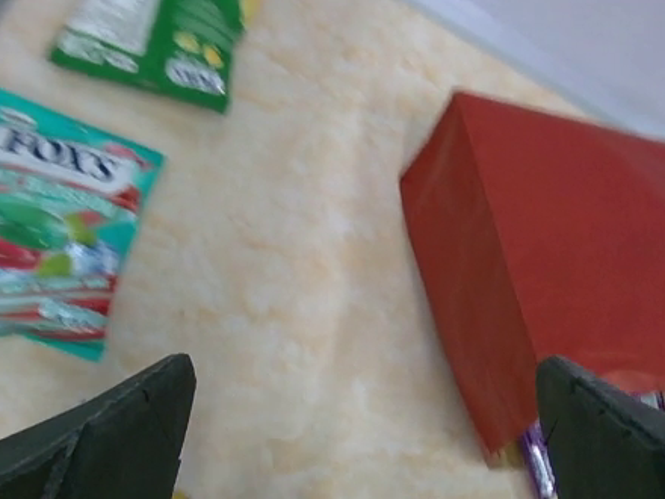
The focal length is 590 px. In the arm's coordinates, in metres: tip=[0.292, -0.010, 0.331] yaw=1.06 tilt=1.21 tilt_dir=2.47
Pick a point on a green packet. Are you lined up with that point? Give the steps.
Green packet: at (160, 20)
Going straight down, the gripper lands at: (202, 442)
Offset right in the picture ~ -0.066 m
Offset up in the picture ~ 0.320 m
Picture right, in the arm's axes = (cos(yaw), sin(yaw)) = (cos(1.06), sin(1.06)) = (0.489, 0.872)
Picture up, in the arm's axes = (-sin(yaw), cos(yaw)) = (-0.872, 0.489)
Move = offset right * picture right + offset up * picture up = -0.066 * (0.489, 0.872) + 0.320 * (-0.872, 0.489) = (-0.311, 0.099) m
Goal = tip + move = (0.292, -0.010) + (-0.311, 0.099) = (-0.019, 0.089) m
Distance to move = sqrt((-0.311)**2 + 0.099**2) = 0.326 m
Lined up (within 0.02 m)? 0.326 >= 0.02, so no
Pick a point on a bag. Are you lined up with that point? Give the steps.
Bag: at (614, 251)
Going straight down, the gripper lands at: (202, 442)
Offset right in the picture ~ 0.246 m
Offset up in the picture ~ 0.124 m
Picture right, in the arm's axes = (cos(yaw), sin(yaw)) = (cos(1.06), sin(1.06)) = (0.489, 0.872)
Picture up, in the arm's axes = (-sin(yaw), cos(yaw)) = (-0.872, 0.489)
Move = offset right * picture right + offset up * picture up = 0.246 * (0.489, 0.872) + 0.124 * (-0.872, 0.489) = (0.012, 0.275) m
Goal = tip + move = (0.292, -0.010) + (0.012, 0.275) = (0.304, 0.265) m
Distance to move = sqrt(0.012**2 + 0.275**2) = 0.275 m
Lined up (within 0.02 m)? 0.275 >= 0.02, so no
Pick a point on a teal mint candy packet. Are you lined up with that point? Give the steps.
Teal mint candy packet: at (23, 247)
Going straight down, the gripper lands at: (202, 442)
Offset right in the picture ~ -0.131 m
Offset up in the picture ~ 0.120 m
Picture right, in the arm's axes = (cos(yaw), sin(yaw)) = (cos(1.06), sin(1.06)) = (0.489, 0.872)
Picture up, in the arm's axes = (-sin(yaw), cos(yaw)) = (-0.872, 0.489)
Move = offset right * picture right + offset up * picture up = -0.131 * (0.489, 0.872) + 0.120 * (-0.872, 0.489) = (-0.169, -0.056) m
Goal = tip + move = (0.292, -0.010) + (-0.169, -0.056) = (0.123, -0.066) m
Distance to move = sqrt((-0.169)**2 + (-0.056)**2) = 0.178 m
Lined up (within 0.02 m)? 0.178 >= 0.02, so no
